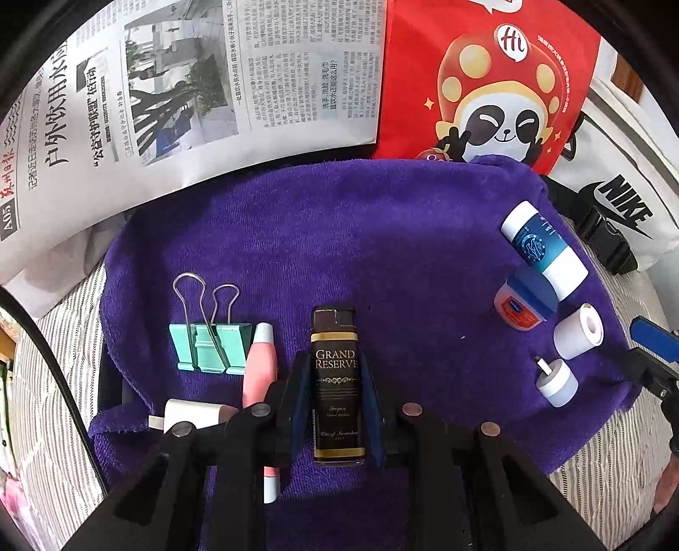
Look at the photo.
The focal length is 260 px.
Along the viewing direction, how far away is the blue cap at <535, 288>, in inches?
4.4 in
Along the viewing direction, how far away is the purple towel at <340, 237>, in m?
0.164 m
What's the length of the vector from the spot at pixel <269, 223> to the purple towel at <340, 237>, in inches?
1.9 in
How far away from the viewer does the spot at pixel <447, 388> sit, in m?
0.119 m
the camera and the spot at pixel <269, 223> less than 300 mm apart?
yes
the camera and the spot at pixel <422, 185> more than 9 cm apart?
yes
